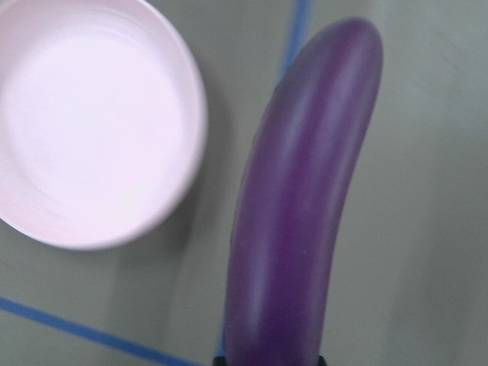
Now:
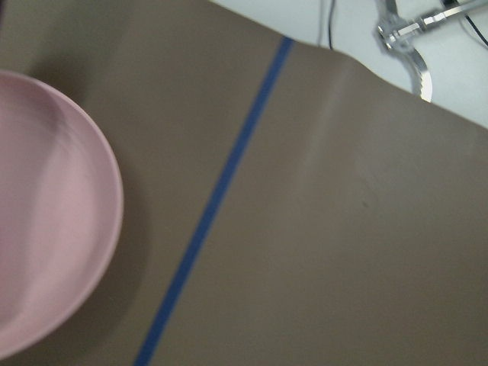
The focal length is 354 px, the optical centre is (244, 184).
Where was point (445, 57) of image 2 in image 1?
out of view
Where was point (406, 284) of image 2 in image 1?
out of view
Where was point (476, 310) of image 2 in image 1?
out of view
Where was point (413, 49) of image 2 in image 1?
out of view
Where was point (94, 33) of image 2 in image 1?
out of view
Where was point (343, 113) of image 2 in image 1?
out of view
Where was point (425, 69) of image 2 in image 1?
out of view
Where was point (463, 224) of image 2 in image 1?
out of view
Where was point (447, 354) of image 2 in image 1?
out of view
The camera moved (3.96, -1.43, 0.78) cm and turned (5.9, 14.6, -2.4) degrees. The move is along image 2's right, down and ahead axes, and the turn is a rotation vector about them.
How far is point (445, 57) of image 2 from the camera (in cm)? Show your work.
In image 1: out of view, so can't triangulate
Depth ≈ 42.1 cm
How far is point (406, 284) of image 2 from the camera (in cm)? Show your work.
In image 1: out of view, so can't triangulate
Depth ≈ 29.6 cm
